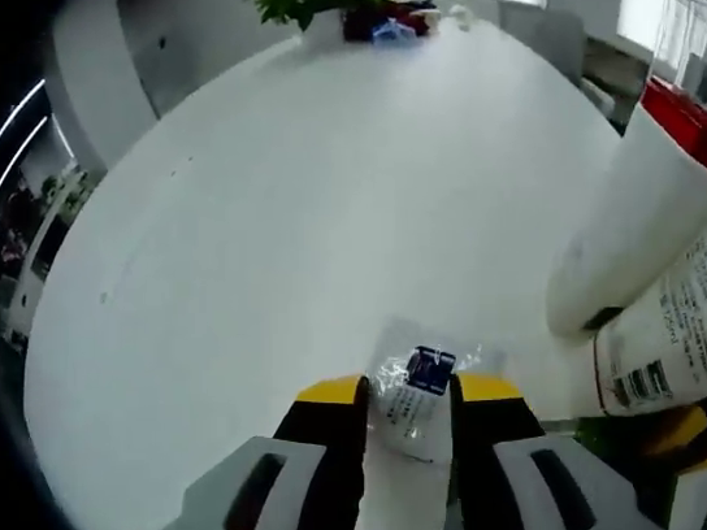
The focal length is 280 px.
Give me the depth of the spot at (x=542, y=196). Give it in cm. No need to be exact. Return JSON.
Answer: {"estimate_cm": 17}
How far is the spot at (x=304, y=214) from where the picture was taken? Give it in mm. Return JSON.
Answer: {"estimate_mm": 203}
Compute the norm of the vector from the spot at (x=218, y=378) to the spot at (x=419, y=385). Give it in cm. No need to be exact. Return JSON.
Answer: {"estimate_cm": 12}
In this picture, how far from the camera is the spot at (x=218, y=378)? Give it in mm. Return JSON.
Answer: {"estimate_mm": 145}
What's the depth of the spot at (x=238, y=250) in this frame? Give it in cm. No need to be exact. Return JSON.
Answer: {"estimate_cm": 20}
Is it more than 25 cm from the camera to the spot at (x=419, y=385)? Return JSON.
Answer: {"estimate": false}
